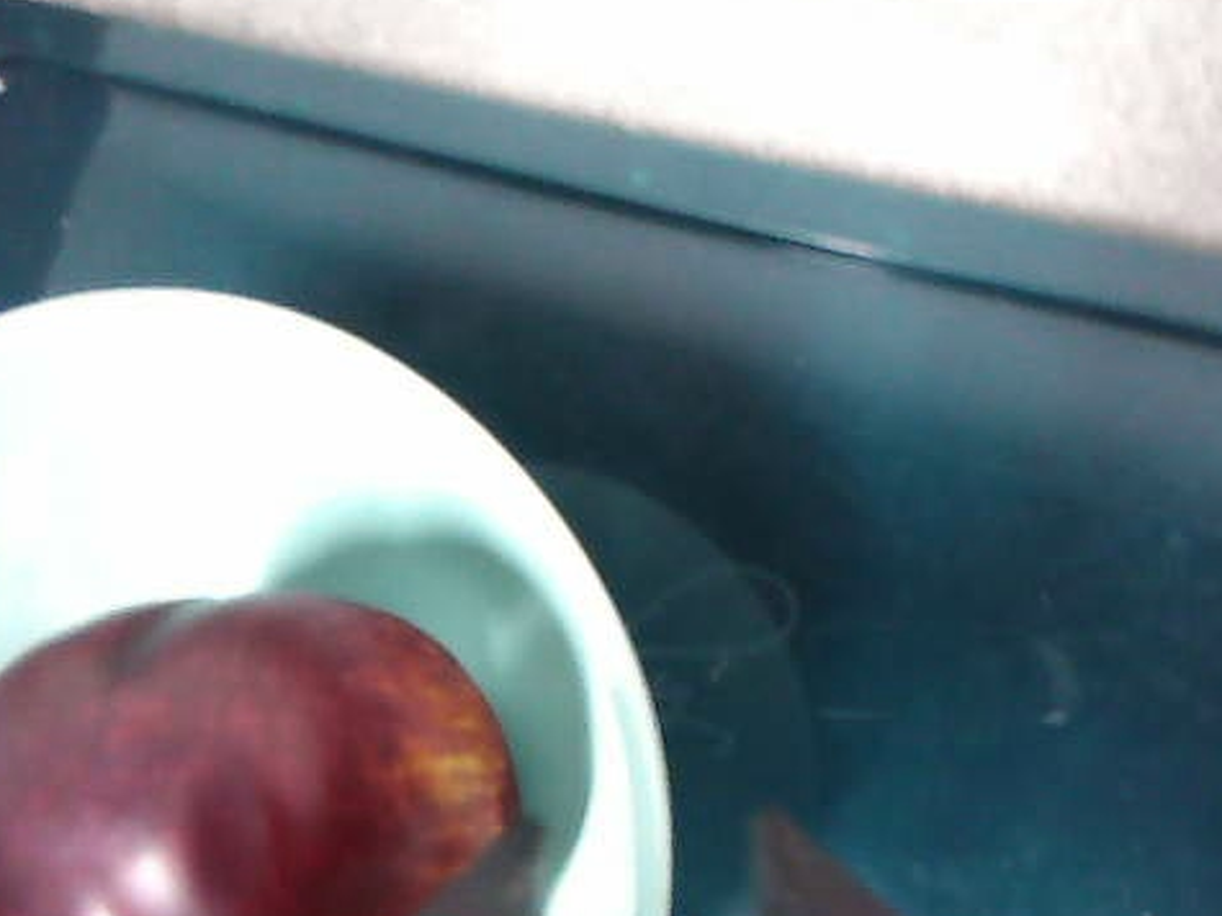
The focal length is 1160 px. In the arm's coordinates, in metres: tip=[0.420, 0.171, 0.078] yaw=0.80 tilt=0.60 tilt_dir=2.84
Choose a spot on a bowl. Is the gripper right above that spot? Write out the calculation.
Bowl: at (96, 451)
Going straight down, the gripper lands at: (654, 854)
Offset right in the image ≈ -0.067 m
Offset up in the image ≈ 0.046 m
Image right, in the arm's axes = (cos(yaw), sin(yaw)) = (cos(0.80), sin(0.80)) = (0.697, 0.717)
Image up, in the arm's axes = (-sin(yaw), cos(yaw)) = (-0.717, 0.697)
Move = offset right · image right + offset up · image up = -0.067 · (0.697, 0.717) + 0.046 · (-0.717, 0.697) = (-0.080, -0.016) m
Goal = tip + move = (0.420, 0.171) + (-0.080, -0.016) = (0.340, 0.155) m
Length of the move = √((-0.080)² + (-0.016)²) = 0.082 m
Lined up (within 0.02 m)? 0.082 ≥ 0.02, so no
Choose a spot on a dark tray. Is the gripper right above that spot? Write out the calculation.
Dark tray: at (1017, 541)
Going straight down, the gripper lands at: (654, 854)
Offset right in the image ≈ 0.039 m
Offset up in the image ≈ 0.039 m
Image right, in the arm's axes = (cos(yaw), sin(yaw)) = (cos(0.80), sin(0.80)) = (0.697, 0.717)
Image up, in the arm's axes = (-sin(yaw), cos(yaw)) = (-0.717, 0.697)
Move = offset right · image right + offset up · image up = 0.039 · (0.697, 0.717) + 0.039 · (-0.717, 0.697) = (-0.001, 0.055) m
Goal = tip + move = (0.420, 0.171) + (-0.001, 0.055) = (0.419, 0.226) m
Length of the move = √((-0.001)² + 0.055²) = 0.055 m
Lined up (within 0.02 m)? 0.055 ≥ 0.02, so no
